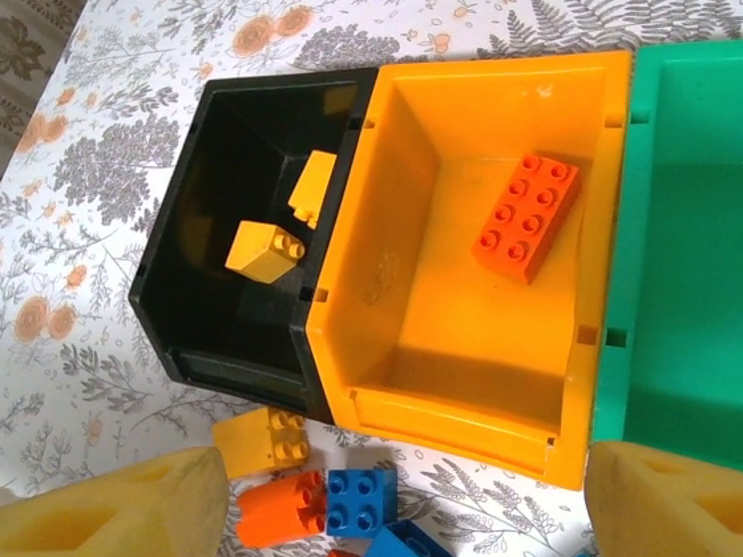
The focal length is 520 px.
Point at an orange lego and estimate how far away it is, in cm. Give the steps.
Location: (285, 509)
Edge pixels: (239, 522), (324, 499)
Span in the image = sqrt((324 - 239)^2 + (522 - 499)^2) = 88 px
True span ≈ 4.5 cm
Depth = focal length * true span / span in the image = 520 * 4.5 / 88 = 26.6 cm
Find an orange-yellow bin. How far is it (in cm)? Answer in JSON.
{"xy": [451, 356], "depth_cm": 28.0}
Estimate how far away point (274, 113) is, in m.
0.320
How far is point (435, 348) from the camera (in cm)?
28.4
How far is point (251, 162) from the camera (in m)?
0.347
